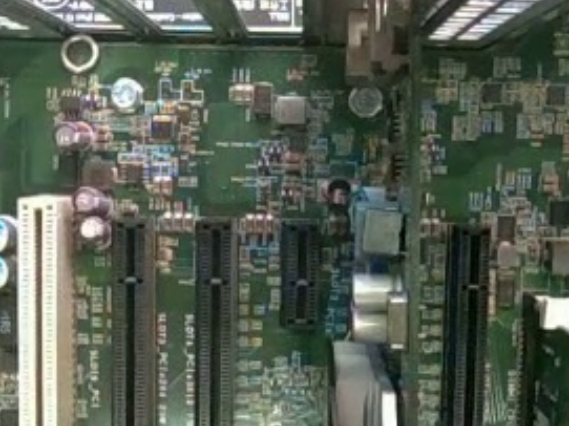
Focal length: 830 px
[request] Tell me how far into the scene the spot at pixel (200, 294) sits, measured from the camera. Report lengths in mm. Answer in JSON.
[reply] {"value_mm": 205}
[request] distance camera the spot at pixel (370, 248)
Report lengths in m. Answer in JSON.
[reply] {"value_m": 0.144}
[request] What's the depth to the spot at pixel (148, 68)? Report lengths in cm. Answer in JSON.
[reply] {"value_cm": 20.2}
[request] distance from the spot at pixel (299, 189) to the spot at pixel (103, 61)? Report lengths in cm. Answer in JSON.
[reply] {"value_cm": 5.7}
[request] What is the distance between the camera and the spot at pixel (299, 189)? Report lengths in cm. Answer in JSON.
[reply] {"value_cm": 20.4}
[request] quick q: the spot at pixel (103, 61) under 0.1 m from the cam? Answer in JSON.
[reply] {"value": false}
